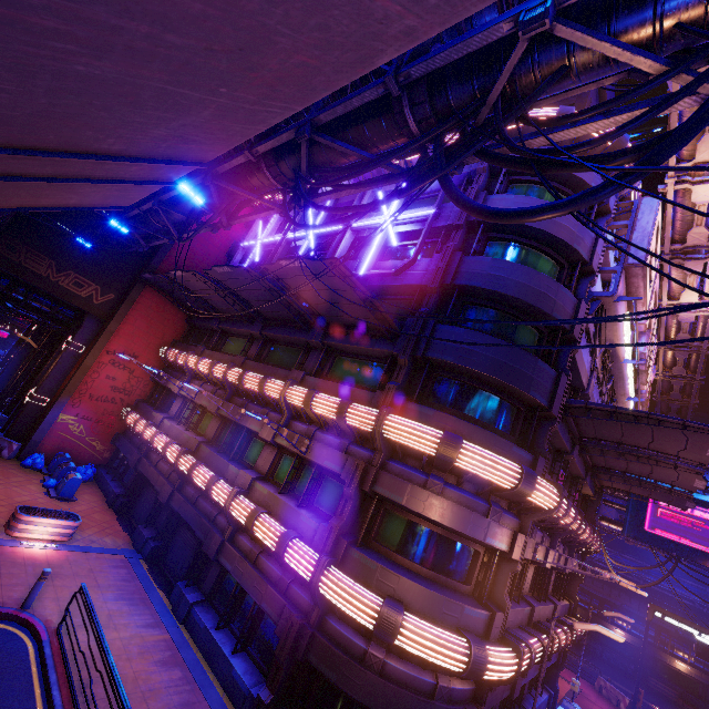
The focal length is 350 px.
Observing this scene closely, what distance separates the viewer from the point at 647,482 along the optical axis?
56.7 feet

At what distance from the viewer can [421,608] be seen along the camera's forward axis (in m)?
9.50

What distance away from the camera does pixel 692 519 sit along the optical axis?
23.5m

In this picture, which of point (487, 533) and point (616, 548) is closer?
point (487, 533)

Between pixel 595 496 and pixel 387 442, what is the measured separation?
62.1ft

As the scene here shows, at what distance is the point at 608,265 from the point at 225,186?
17.3 m

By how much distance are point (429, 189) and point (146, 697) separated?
20.8 meters

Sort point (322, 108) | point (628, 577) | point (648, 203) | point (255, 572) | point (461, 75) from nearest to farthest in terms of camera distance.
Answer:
1. point (461, 75)
2. point (322, 108)
3. point (255, 572)
4. point (648, 203)
5. point (628, 577)

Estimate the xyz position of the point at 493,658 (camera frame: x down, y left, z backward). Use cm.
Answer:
(785, -359, -916)

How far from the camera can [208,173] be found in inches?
450

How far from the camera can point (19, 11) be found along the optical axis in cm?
204

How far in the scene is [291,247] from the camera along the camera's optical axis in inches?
868

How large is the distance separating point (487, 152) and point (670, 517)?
99.5ft

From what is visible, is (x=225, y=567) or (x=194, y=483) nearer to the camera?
(x=225, y=567)

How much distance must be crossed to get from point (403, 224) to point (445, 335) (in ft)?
22.2

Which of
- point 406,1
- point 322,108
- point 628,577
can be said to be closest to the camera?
point 406,1

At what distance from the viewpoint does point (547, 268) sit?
1349cm

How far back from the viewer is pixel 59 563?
13.0m

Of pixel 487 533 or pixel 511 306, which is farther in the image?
pixel 511 306

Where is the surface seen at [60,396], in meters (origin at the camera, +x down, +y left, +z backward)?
(2.48, 17.59, -21.20)

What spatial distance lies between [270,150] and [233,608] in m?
15.0

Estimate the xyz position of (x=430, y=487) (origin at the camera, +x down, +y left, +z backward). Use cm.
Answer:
(396, -225, -1052)

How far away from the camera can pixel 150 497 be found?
18.9 metres
